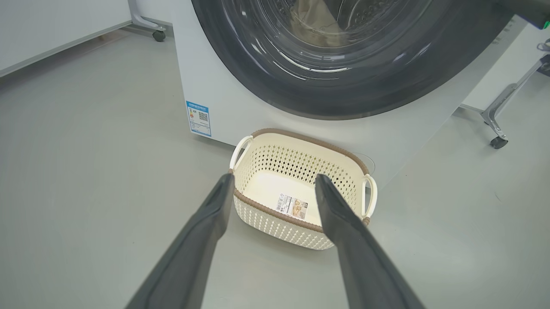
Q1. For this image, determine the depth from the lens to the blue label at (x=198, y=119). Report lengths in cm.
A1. Around 59.6 cm.

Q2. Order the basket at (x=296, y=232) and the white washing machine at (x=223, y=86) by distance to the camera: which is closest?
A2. The basket.

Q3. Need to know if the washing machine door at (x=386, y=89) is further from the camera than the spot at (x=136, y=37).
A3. No.

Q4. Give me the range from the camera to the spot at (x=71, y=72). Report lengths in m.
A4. Around 0.825 m.

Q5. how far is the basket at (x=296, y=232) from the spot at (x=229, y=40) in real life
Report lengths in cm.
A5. Around 38.4 cm.

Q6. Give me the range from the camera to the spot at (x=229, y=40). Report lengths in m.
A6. Around 0.387 m.

